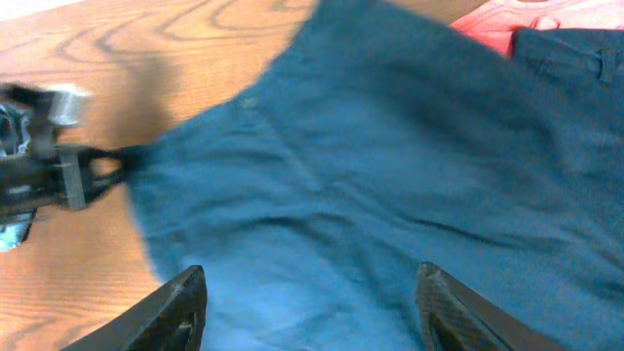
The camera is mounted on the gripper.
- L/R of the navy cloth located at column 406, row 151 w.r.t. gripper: right
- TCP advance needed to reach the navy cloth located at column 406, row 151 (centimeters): 28
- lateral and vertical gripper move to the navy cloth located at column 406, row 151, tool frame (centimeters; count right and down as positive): 11, 6
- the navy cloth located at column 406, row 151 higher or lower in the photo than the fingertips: higher
